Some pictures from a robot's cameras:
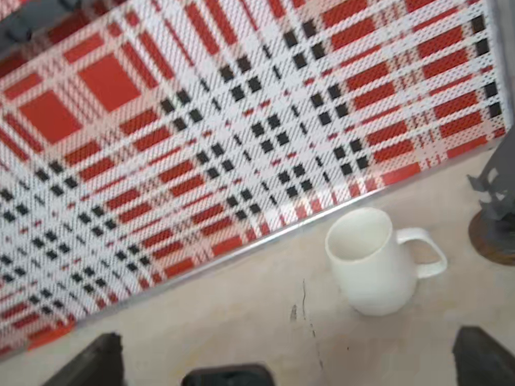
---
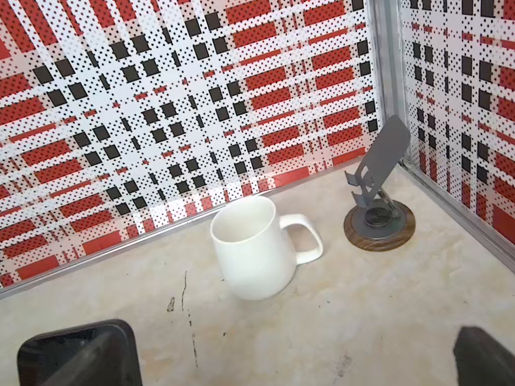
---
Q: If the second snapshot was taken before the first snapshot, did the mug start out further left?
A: yes
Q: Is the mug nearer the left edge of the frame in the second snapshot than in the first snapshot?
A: yes
